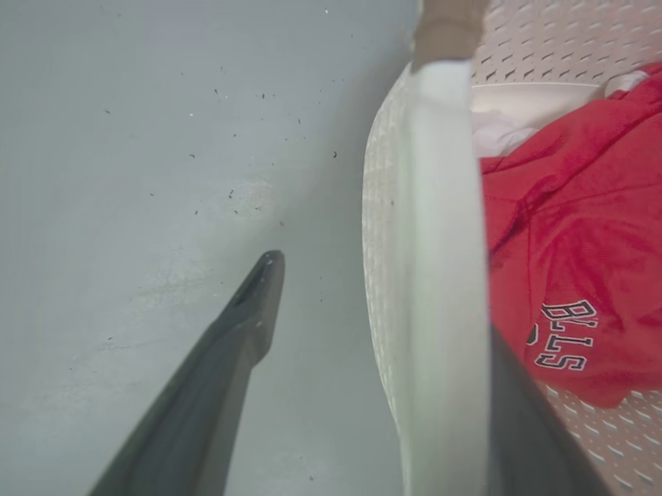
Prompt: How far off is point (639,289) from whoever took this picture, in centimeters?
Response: 17.2 cm

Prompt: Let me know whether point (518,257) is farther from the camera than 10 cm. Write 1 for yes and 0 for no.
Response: 1

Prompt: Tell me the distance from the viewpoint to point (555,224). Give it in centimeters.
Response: 18.2 cm

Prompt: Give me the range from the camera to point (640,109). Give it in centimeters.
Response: 18.5 cm

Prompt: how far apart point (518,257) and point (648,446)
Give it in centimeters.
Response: 13.0 cm

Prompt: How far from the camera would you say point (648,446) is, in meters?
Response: 0.173 m

